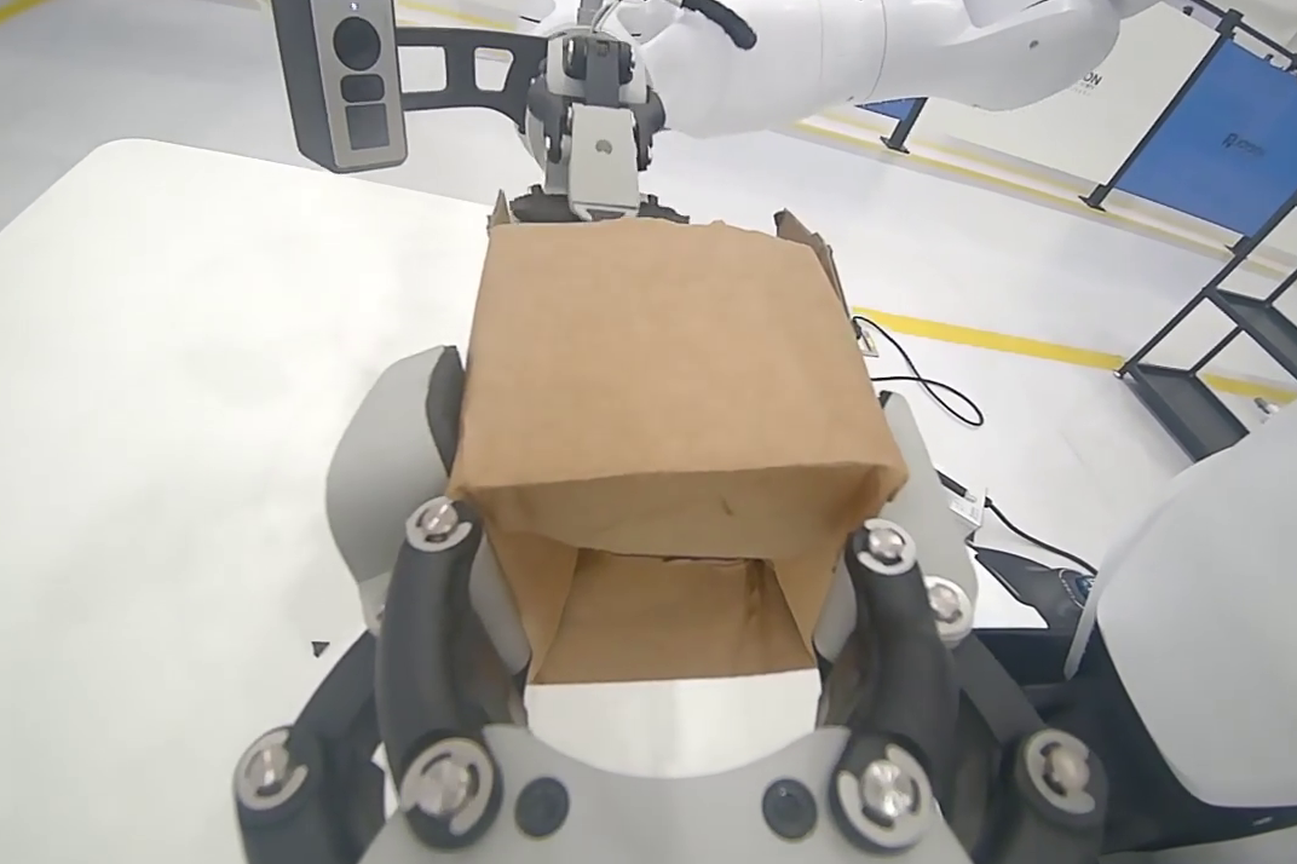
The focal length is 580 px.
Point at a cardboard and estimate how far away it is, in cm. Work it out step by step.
Pixel: (678, 444)
Edge pixels: (456, 455), (894, 441)
Size in the image = sqrt((894 - 456)^2 + (455 - 441)^2) = 438 px
Real size ≈ 7.2 cm
Distance = focal length * real size / size in the image = 580 * 7.2 / 438 = 9.5 cm
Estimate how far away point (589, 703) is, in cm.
28.7
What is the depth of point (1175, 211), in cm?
343.7
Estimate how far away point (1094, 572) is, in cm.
130.2
